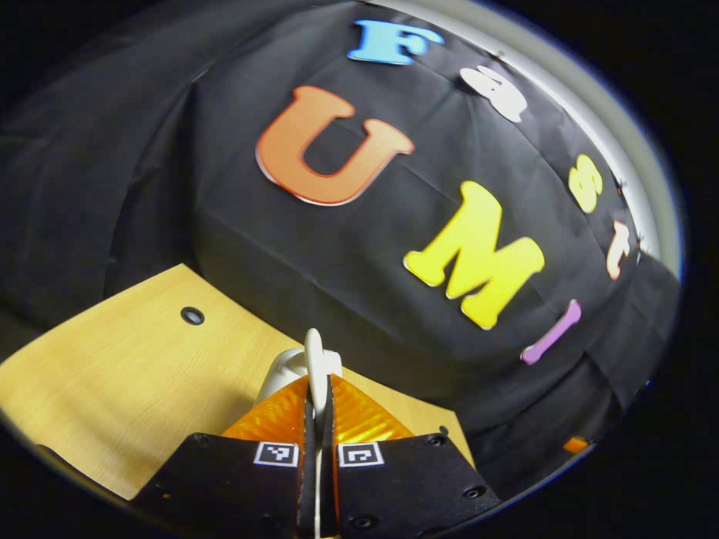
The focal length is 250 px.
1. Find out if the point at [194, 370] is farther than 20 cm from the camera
Yes.
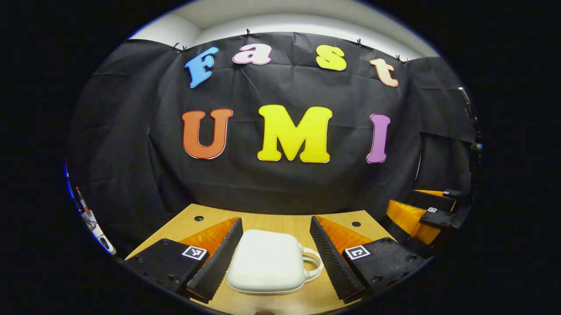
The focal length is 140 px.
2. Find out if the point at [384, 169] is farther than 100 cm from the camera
No.
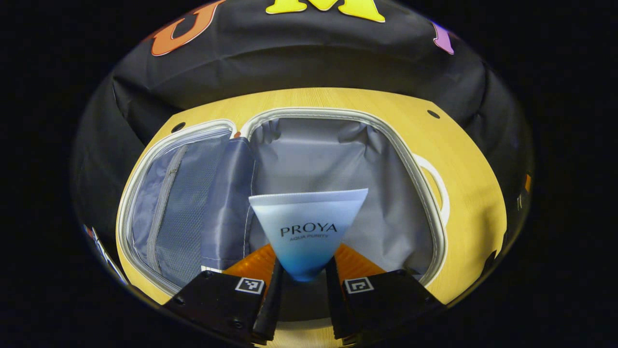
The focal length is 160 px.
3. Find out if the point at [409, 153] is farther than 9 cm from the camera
Yes.
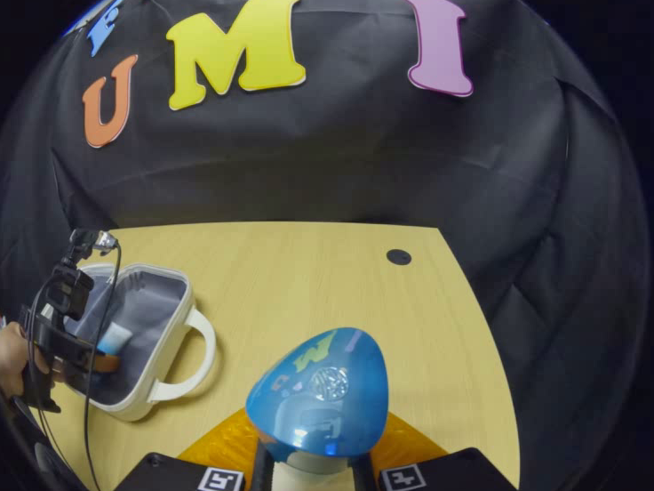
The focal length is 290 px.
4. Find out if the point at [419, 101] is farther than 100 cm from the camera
No.
